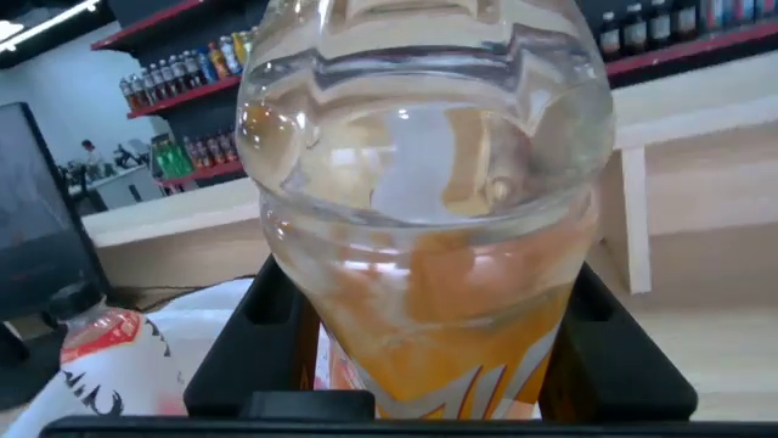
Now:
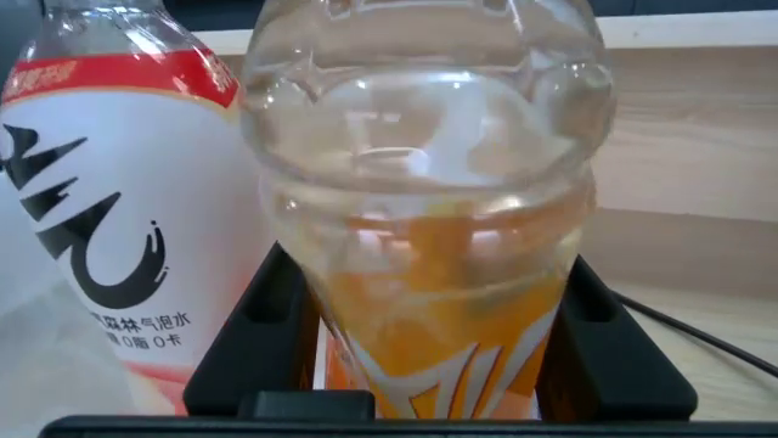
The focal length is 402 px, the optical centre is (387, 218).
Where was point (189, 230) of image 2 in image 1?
[135, 390]
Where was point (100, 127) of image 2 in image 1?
[97, 369]
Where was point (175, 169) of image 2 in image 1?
[124, 373]
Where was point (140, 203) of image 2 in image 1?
[115, 387]
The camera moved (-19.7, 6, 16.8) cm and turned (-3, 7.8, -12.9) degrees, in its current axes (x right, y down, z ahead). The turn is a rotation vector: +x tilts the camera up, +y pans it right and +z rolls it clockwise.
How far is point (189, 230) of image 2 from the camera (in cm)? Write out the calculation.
Match in image 1: (135, 390)
Lens distortion: small
Without the rotation = (135, 390) rotated by (3, -7.8, 12.9) degrees = (23, 311)
Disparity in x = 23 - 189 = -166 px
Pixels from centre = 23 - 387 = -364 px
Depth = (focal length * move right - pixels from centre * move ahead) / disparity = (402 * (-19.7) - (-364) * 16.8) / (-166) = (-7919.4 - (-6115.2)) / (-166) = -1804.2 / (-166) = 10.9 cm
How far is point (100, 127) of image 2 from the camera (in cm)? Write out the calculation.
Match in image 1: (97, 369)
Lens distortion: small
Without the rotation = (97, 369) rotated by (3, -7.8, 12.9) degrees = (-19, 281)
Disparity in y = 281 - 127 = 154 px
Pixels from centre = 281 - 218 = 63 px
Depth = (focal length * move down - pixels from centre * move ahead) / disparity = (402 * 6 - 63 * 16.8) / 154 = (2412 - 1058.4) / 154 = 1353.6 / 154 = 8.8 cm
